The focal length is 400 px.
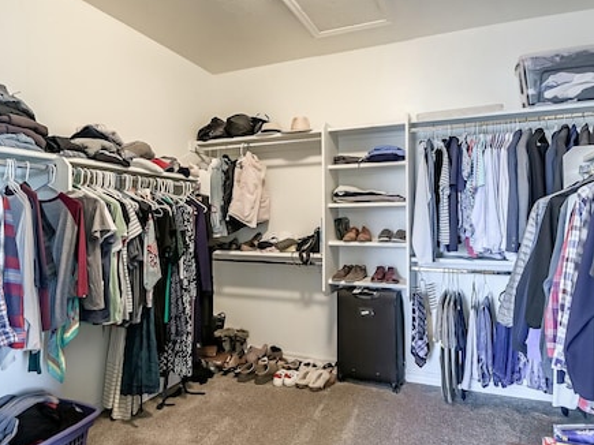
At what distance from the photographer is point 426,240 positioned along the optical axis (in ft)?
9.34

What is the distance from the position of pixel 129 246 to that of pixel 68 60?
1.26 metres

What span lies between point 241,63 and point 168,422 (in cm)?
290

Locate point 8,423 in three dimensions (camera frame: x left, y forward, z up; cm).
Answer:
(134, 184, -93)

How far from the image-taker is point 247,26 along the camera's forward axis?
2.87 m

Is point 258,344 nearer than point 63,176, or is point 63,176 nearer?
point 63,176

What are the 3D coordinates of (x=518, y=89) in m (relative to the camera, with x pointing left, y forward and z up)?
(-1.58, 2.89, 0.96)

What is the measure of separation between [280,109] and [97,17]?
1567 millimetres

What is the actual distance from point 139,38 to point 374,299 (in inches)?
104

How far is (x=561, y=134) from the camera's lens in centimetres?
253

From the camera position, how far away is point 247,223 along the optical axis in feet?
11.0

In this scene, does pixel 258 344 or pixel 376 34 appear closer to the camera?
pixel 376 34

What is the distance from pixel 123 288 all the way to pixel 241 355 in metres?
1.54

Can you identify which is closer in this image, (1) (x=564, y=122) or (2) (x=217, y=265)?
(1) (x=564, y=122)

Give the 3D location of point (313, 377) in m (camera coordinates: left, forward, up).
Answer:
(-0.12, 3.05, -1.17)

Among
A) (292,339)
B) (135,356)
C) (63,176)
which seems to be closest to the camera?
(63,176)

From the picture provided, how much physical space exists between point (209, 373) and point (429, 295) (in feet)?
5.92

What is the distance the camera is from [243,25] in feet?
9.34

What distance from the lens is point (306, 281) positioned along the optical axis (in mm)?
3502

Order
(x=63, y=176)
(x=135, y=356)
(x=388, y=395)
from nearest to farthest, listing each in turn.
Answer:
(x=63, y=176) → (x=135, y=356) → (x=388, y=395)

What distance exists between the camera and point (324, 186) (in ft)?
9.83

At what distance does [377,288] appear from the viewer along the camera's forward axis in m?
3.12

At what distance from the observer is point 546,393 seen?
9.08ft
